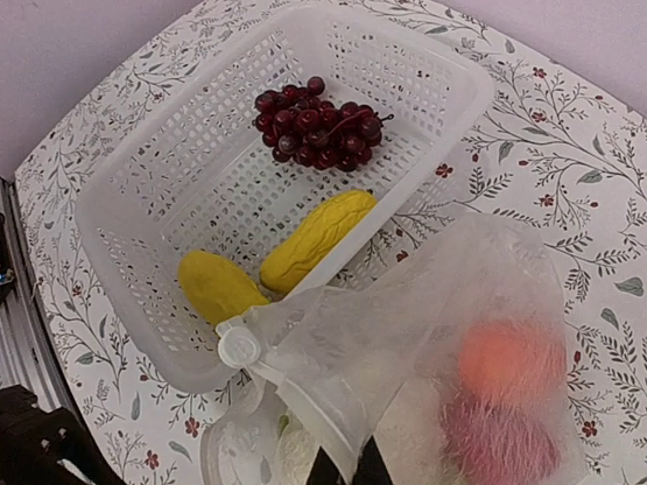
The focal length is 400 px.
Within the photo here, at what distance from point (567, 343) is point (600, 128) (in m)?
0.244

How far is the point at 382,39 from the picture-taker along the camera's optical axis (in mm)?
342

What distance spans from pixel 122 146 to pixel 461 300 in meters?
0.350

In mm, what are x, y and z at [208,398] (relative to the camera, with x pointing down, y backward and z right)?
(146, -345, -110)

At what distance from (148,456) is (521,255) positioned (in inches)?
15.84

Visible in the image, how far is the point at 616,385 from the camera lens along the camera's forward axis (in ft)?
0.842

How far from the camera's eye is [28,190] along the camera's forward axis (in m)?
0.567

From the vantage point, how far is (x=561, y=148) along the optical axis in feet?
1.164

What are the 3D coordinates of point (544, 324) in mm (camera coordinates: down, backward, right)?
(62, -261, 165)

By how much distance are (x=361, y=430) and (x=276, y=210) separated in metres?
0.335

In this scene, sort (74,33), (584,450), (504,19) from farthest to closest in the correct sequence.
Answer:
(74,33) → (504,19) → (584,450)

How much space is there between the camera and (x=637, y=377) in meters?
0.252

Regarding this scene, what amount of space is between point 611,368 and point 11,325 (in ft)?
2.397

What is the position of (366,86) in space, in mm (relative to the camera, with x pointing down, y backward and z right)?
(-170, -410, 46)

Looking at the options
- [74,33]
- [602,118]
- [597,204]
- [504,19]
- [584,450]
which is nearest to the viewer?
[584,450]

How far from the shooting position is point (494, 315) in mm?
273

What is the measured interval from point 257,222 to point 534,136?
12.06 inches

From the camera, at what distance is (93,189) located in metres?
0.358

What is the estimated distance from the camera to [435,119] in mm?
362

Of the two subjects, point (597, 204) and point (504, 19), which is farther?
point (504, 19)

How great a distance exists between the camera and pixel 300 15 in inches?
15.37

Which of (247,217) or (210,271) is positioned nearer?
(210,271)
